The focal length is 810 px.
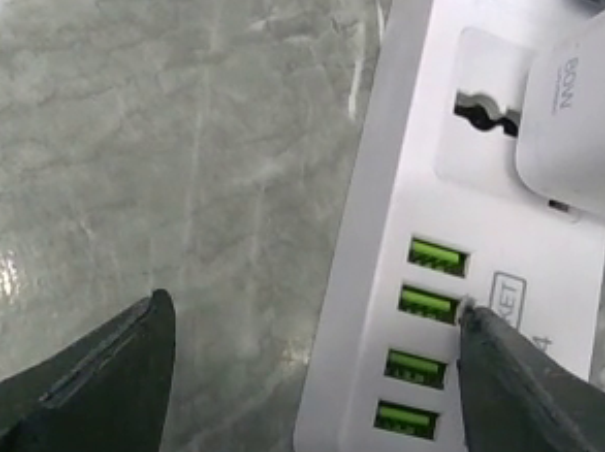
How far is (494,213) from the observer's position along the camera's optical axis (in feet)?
0.520

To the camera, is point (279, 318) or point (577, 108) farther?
point (279, 318)

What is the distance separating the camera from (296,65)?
18.7 cm

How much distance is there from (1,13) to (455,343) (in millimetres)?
115

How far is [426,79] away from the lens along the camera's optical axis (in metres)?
0.160

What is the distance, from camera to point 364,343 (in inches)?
5.82

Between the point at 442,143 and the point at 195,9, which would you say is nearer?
the point at 442,143

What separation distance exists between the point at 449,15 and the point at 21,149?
0.092 m

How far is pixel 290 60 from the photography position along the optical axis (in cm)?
18.6

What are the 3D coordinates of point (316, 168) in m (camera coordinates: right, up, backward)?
(0.003, 0.013, -0.183)

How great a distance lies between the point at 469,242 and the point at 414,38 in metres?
0.045

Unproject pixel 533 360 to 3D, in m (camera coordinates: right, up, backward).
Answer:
(0.032, -0.019, -0.111)

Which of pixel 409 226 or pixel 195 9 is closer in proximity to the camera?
pixel 409 226

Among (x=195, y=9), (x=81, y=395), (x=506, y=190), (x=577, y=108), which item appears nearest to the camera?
(x=81, y=395)

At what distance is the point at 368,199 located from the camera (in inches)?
6.56

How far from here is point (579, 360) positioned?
158mm

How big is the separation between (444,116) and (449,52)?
0.014m

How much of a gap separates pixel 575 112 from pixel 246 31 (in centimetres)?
7.9

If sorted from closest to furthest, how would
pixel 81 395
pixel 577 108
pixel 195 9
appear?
pixel 81 395
pixel 577 108
pixel 195 9

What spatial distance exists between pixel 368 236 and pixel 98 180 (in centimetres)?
5.8

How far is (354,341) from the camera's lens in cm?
15.1

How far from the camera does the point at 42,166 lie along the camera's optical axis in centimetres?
16.8

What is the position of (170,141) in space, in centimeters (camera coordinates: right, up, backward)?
(-2.8, 1.8, -17.6)
